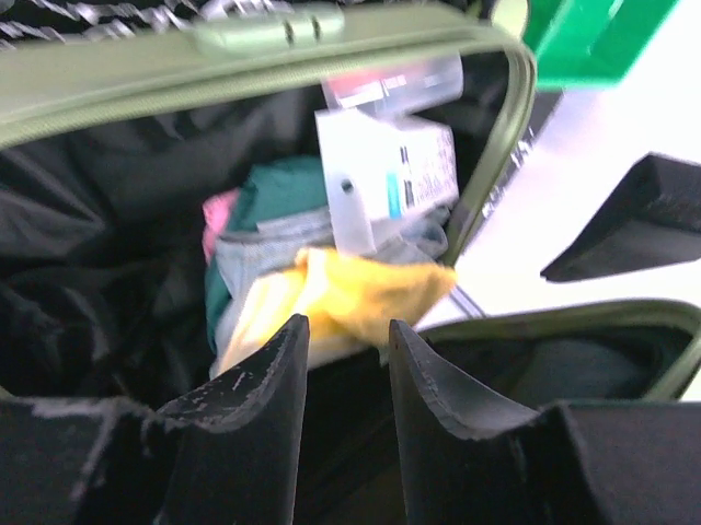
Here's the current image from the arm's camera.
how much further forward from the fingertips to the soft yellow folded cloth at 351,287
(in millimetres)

It's 131mm.

